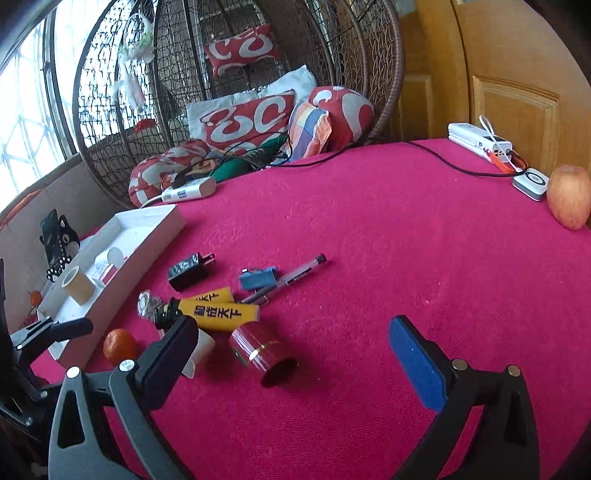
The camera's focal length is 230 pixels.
Distance of pixel (409, 317) from the lens (metres)? approximately 0.147 m
Distance of pixel (321, 364) from the lens (metres)? approximately 0.141 m
Distance of pixel (372, 95) from the lens (metres)? approximately 0.501 m
Distance of pixel (354, 327) from the lens (metres)? approximately 0.156 m
